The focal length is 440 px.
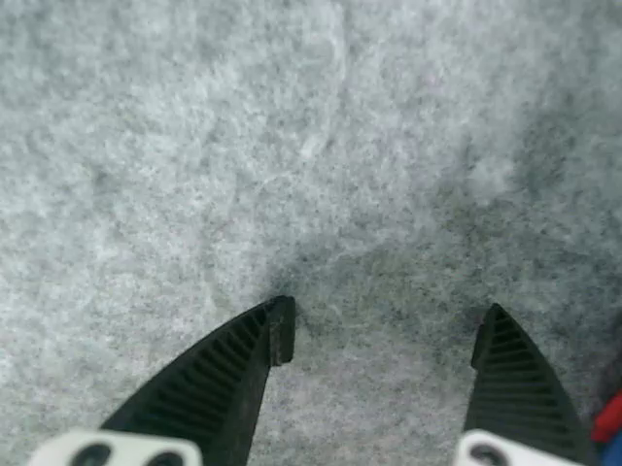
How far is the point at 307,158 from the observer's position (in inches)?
4.17

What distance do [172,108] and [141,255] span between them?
0.124 ft

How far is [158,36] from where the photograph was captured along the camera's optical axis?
96 mm

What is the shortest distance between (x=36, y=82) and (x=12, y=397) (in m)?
0.086

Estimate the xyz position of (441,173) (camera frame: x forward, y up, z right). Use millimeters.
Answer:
(109, 15, 30)

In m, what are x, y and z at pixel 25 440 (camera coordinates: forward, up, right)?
(0.126, -0.060, -0.085)

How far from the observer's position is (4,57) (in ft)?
0.315

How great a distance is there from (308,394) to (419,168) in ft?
0.231

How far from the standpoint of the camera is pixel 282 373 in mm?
123

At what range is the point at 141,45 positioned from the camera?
97 millimetres

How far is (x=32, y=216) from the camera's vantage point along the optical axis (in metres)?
0.107

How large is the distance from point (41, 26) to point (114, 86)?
19mm

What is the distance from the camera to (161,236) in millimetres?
110

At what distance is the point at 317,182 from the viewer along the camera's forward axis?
108 millimetres

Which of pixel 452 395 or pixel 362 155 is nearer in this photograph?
pixel 362 155

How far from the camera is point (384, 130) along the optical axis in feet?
0.345

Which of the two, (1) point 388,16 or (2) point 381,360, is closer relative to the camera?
(1) point 388,16

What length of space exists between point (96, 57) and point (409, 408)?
0.122 m

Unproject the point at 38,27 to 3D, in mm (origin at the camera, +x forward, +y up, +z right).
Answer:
(95, 45, -61)

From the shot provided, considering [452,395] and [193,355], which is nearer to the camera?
[193,355]

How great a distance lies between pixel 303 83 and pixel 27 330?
9.6cm

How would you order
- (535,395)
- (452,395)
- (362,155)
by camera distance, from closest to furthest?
1. (535,395)
2. (362,155)
3. (452,395)

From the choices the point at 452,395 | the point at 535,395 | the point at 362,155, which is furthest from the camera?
the point at 452,395
